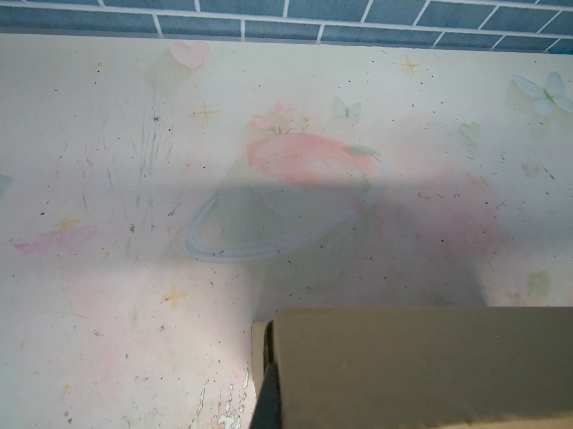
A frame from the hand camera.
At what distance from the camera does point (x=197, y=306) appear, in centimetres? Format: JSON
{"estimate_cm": 24.5}
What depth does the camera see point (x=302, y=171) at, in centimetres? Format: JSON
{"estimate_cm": 31.9}
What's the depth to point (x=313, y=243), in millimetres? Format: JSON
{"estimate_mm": 288}
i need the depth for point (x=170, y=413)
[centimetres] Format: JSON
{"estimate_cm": 20.9}
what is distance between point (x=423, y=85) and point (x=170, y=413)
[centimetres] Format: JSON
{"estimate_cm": 52.6}
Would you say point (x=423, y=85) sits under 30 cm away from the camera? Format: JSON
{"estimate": false}
